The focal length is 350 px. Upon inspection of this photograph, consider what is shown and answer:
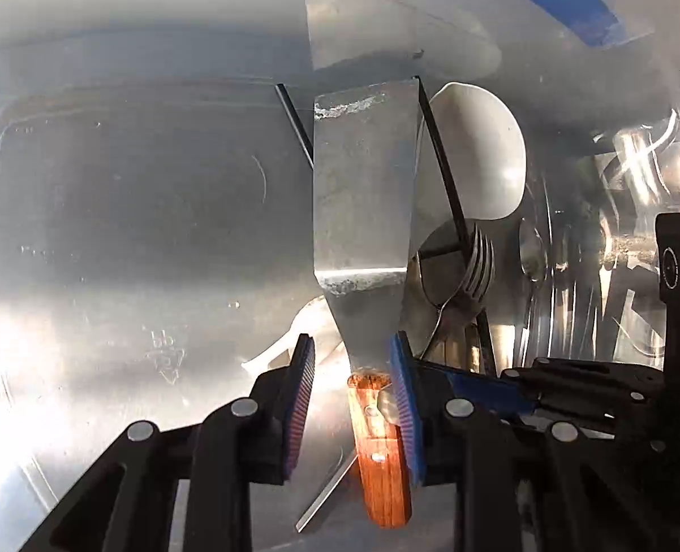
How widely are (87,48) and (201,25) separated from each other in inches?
2.09

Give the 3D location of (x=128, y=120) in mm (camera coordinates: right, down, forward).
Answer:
(-86, -61, 112)

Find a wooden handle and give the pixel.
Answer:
(379, 467)

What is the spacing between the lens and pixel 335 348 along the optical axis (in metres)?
0.166

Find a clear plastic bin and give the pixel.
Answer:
[128,247]

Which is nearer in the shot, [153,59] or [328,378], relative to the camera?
[153,59]

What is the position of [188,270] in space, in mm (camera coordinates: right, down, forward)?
(-60, -2, 129)

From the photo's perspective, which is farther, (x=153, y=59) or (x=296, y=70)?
(x=296, y=70)

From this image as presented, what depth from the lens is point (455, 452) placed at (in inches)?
2.73

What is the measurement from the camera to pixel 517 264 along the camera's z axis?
220 millimetres

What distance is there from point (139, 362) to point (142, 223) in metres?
0.056

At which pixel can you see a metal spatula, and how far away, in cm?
(362, 213), 12.1 cm

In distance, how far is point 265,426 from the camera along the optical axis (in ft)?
0.250

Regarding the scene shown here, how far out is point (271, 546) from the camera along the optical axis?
163mm

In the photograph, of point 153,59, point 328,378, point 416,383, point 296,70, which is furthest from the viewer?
point 328,378

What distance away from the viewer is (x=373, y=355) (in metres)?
0.131

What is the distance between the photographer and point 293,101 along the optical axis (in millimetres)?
143

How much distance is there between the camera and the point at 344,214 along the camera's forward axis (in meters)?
0.124

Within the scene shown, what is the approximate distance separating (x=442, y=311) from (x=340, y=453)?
0.318 ft

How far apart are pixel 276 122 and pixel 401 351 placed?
10.7cm
